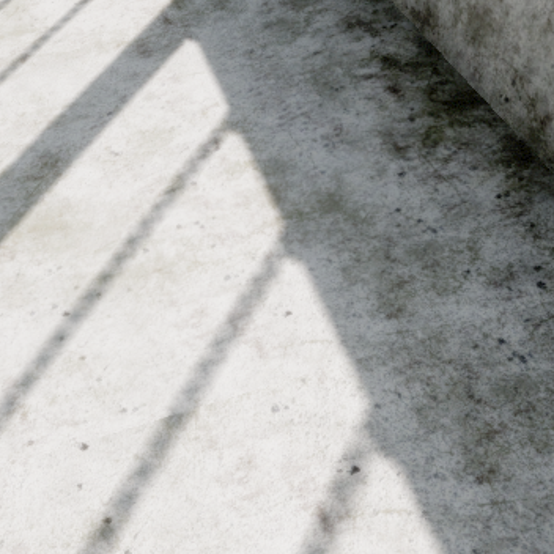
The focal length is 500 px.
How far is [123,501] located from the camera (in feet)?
4.55

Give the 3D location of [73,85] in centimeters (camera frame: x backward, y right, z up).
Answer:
(-240, -103, 96)

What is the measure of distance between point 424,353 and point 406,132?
0.97 metres

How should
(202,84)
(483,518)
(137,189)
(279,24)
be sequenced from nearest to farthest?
(483,518) < (137,189) < (202,84) < (279,24)

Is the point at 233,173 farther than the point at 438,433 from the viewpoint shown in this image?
Yes

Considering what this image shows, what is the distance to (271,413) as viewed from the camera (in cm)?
154

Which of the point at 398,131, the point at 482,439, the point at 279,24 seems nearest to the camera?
the point at 482,439

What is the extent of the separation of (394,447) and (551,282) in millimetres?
772

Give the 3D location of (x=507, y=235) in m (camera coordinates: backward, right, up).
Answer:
(-1.90, 0.76, 0.14)

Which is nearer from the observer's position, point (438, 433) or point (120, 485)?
point (120, 485)

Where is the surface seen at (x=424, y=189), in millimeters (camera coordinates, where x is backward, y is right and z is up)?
(-2011, 525, 324)

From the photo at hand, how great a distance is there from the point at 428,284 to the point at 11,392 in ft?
4.71

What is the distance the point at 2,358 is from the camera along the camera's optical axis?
5.29 feet

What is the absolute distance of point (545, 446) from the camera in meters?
1.51

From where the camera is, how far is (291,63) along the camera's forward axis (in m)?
2.44

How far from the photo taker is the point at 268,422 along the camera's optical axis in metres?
1.52

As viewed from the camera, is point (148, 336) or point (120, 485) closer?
point (120, 485)

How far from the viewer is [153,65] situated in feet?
8.09

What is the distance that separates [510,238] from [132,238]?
1.34 m

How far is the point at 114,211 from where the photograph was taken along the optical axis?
1.96m

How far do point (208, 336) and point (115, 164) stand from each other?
3.08 ft

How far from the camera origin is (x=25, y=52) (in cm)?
256

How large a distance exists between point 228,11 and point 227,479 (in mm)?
2359
